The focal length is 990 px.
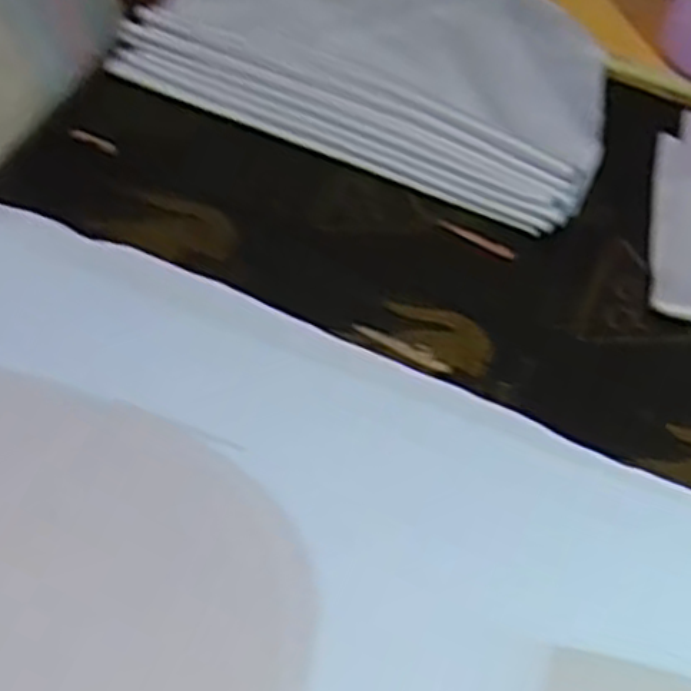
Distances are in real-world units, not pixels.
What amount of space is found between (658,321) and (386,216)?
0.20m

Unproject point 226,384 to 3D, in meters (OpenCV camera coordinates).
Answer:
(-0.081, 0.027, 0.676)

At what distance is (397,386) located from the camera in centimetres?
64.1

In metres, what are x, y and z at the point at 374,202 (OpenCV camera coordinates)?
(0.020, -0.099, 0.700)

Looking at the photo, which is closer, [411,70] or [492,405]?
[492,405]

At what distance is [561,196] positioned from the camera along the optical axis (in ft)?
2.25

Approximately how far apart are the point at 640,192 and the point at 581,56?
13.1 centimetres

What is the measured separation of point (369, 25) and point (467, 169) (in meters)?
0.14

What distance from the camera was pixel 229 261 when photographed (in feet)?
2.23

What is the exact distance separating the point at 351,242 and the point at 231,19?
0.22m

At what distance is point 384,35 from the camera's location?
75.3 centimetres

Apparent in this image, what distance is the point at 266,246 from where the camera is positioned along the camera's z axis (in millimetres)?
686

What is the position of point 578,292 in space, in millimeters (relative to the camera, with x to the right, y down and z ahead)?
(156, -35, 662)

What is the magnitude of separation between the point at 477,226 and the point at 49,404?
0.31 meters

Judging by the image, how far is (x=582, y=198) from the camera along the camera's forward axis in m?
0.70

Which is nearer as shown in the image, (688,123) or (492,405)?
(492,405)

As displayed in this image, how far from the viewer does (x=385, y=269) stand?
2.235ft

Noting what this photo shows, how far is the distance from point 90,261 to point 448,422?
268mm

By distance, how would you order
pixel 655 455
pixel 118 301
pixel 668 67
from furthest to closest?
pixel 668 67 → pixel 118 301 → pixel 655 455

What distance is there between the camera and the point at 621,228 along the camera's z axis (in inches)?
26.98

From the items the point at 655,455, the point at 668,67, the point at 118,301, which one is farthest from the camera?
the point at 668,67

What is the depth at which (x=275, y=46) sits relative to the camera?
751 mm
